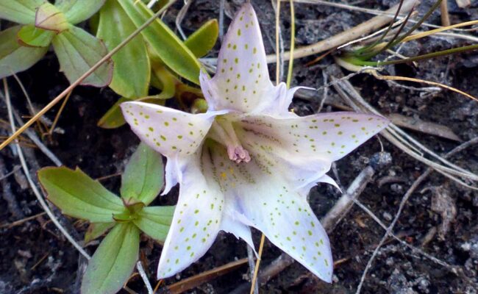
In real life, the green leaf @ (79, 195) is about 15 millimetres long.
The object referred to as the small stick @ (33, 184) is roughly 35 millimetres long.
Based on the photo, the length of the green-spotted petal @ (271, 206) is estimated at 27 millimetres.
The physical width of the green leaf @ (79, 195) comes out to 7 millimetres.
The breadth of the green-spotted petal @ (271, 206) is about 10 millimetres.
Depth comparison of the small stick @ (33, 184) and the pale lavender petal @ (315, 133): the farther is the small stick.
